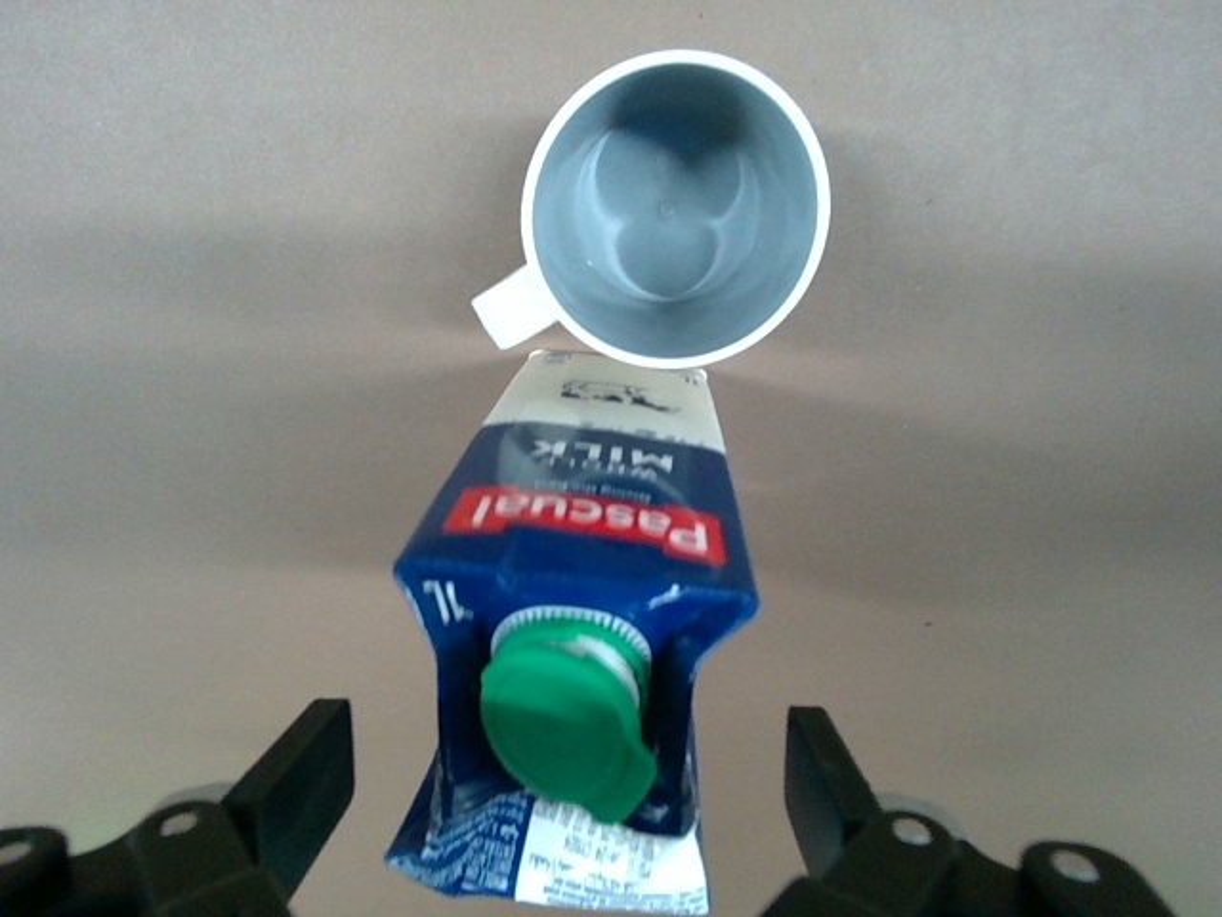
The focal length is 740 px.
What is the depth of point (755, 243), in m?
0.278
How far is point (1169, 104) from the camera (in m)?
0.267
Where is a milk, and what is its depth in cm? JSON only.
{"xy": [585, 574], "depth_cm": 13.8}
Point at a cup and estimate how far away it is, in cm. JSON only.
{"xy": [673, 207], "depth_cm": 28.3}
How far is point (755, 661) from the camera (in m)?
0.360
